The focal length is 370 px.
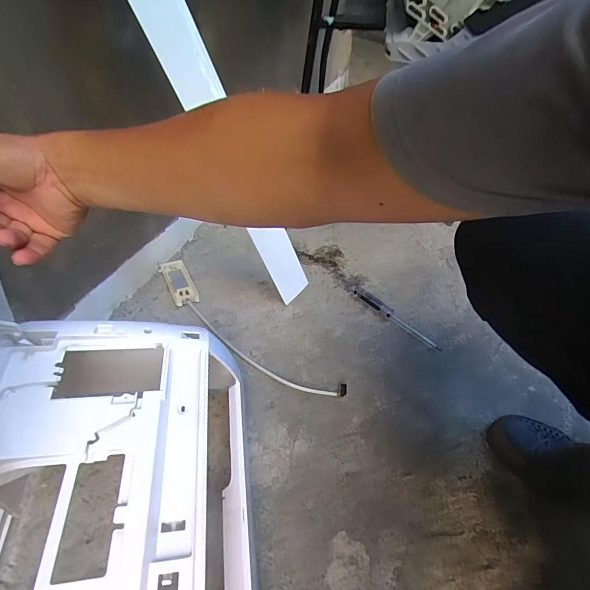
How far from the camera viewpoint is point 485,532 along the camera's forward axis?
550mm

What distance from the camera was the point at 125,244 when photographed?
75.9 cm

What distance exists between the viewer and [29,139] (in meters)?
0.324

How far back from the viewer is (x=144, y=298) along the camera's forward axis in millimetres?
806

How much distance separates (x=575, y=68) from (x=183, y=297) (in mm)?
744

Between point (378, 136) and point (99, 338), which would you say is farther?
point (99, 338)

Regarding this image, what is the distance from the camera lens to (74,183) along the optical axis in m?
0.339

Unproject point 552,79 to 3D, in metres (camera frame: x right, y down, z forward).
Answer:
(0.115, -0.096, 0.167)

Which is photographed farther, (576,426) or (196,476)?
(576,426)

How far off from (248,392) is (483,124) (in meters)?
0.581

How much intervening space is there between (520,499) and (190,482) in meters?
0.520

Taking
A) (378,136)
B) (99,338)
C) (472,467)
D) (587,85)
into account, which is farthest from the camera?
(472,467)

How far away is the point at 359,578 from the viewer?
50.2 centimetres

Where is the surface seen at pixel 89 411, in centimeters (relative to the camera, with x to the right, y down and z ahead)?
(-22.7, 12.8, 41.2)

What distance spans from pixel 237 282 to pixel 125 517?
561 millimetres

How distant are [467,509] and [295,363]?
36.4 centimetres

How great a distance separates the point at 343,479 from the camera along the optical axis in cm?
58.5

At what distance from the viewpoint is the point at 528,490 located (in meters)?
0.597

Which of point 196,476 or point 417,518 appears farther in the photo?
point 417,518

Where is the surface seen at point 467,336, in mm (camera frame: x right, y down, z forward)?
(375, 90, 811)

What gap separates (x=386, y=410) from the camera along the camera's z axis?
2.214 feet

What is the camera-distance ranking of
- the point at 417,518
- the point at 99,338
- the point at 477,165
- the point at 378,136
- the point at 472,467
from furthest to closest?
the point at 472,467 > the point at 417,518 > the point at 99,338 > the point at 378,136 > the point at 477,165

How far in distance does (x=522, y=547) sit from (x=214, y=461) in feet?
1.545
